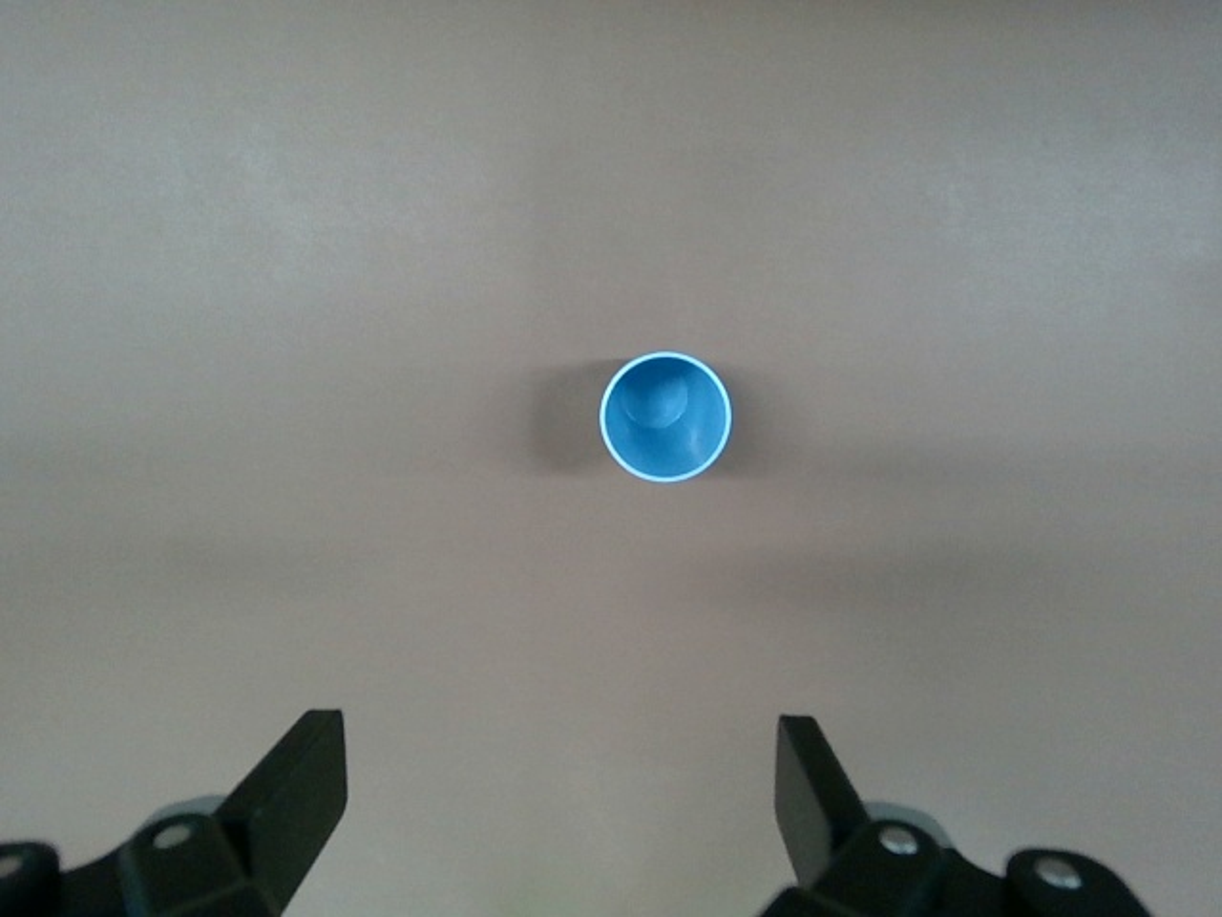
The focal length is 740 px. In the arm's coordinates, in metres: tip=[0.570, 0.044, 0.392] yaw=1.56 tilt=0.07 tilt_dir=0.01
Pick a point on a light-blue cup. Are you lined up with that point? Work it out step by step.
Light-blue cup: at (663, 415)
Going straight down, the gripper lands at: (594, 443)
Gap right in the picture ≈ 0.051 m
Gap up in the picture ≈ 0.021 m
Picture right, in the arm's axes = (cos(yaw), sin(yaw)) = (cos(1.56), sin(1.56)) = (0.011, 1.000)
Picture up, in the arm's axes = (-sin(yaw), cos(yaw)) = (-1.000, 0.011)
Move = gap right × picture right + gap up × picture up = 0.051 × (0.011, 1.000) + 0.021 × (-1.000, 0.011) = (-0.020, 0.051) m
Target = tip + move = (0.570, 0.044) + (-0.020, 0.051) = (0.550, 0.095) m
Distance to move = √((-0.020)² + 0.051²) = 0.055 m
Lined up (within 0.02 m)? 0.055 ≥ 0.02, so no
